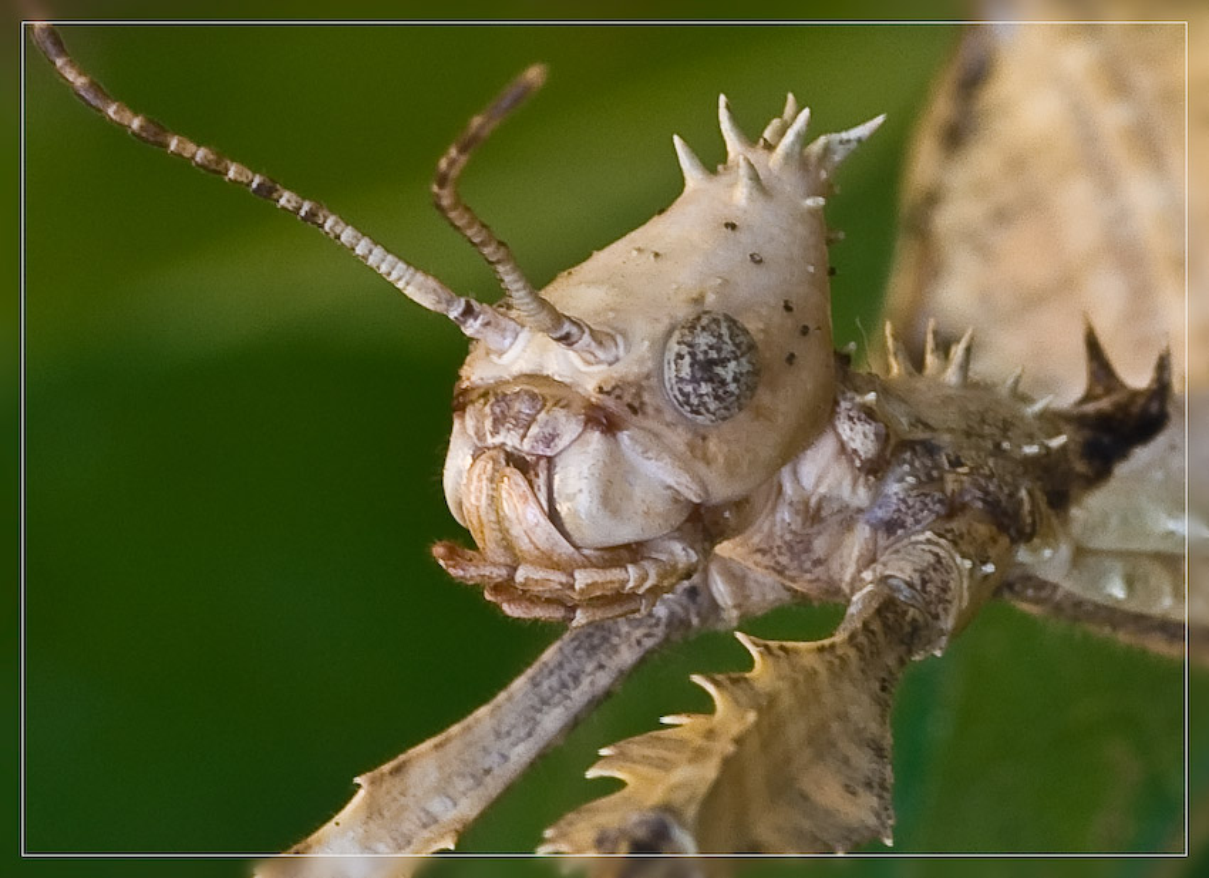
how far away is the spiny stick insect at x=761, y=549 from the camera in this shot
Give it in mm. Approximately 51 mm
